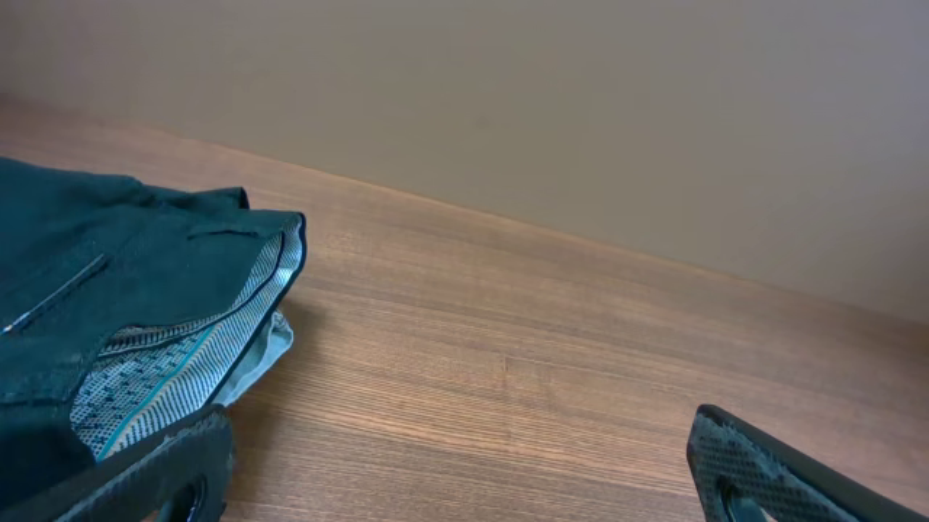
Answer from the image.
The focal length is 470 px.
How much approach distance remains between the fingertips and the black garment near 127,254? 15.4 cm
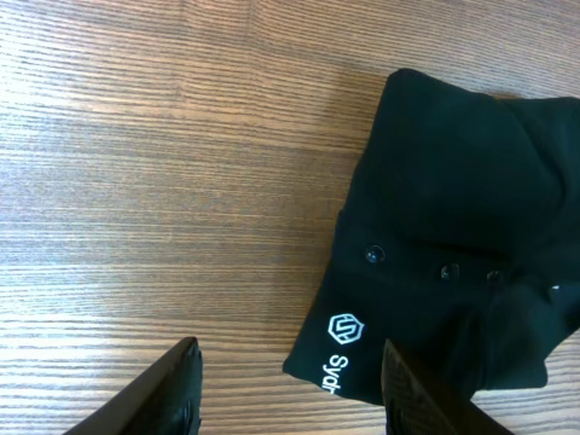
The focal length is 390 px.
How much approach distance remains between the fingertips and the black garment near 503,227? 14.5 cm
